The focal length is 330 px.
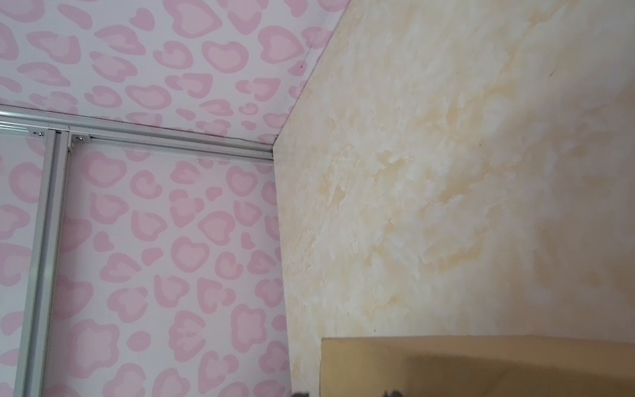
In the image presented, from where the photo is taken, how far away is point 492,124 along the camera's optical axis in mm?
240

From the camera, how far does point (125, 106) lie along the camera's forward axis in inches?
26.18

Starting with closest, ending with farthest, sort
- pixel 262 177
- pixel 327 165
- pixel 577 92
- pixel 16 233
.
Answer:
pixel 577 92, pixel 327 165, pixel 16 233, pixel 262 177

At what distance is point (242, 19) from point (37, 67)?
33.8 centimetres

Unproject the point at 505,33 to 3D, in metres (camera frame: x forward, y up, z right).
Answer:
(0.236, 0.111, 0.136)

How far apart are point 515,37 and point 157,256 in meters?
0.67

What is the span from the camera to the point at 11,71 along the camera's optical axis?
0.57 metres

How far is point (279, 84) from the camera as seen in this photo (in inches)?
25.19

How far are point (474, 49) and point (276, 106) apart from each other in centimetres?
48.6

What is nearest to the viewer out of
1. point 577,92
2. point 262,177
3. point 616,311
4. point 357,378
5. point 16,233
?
point 357,378

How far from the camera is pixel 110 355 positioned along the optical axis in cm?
58.7

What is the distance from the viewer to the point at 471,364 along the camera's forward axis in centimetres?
7.7

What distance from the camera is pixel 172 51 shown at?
1.838 ft

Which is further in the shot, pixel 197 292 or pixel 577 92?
pixel 197 292

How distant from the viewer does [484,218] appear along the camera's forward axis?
240mm

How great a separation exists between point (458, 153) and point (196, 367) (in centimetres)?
60.2

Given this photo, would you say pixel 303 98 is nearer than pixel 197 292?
Yes

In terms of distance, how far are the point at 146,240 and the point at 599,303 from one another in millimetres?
704

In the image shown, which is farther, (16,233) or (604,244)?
(16,233)

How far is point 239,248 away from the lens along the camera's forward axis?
0.74 meters

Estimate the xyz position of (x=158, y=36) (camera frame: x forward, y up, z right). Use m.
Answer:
(0.535, 0.225, -0.236)

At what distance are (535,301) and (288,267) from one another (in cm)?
47.7

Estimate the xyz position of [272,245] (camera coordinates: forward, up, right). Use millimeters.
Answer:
(769, -105, -101)
